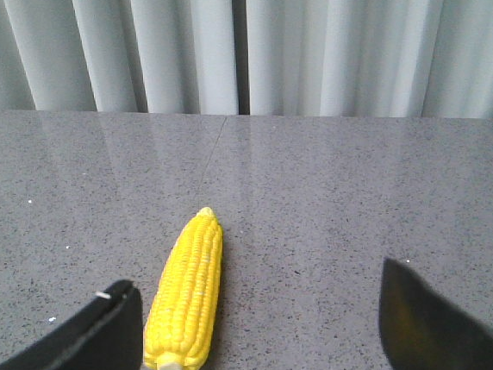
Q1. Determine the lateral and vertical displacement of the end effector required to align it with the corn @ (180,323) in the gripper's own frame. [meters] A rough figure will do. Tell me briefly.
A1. Move 0.05 meters left and 0.12 meters down.

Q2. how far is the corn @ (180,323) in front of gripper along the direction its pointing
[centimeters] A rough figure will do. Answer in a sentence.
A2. The corn @ (180,323) lies ahead of the gripper tips, along the gripper axis, by 14 centimeters.

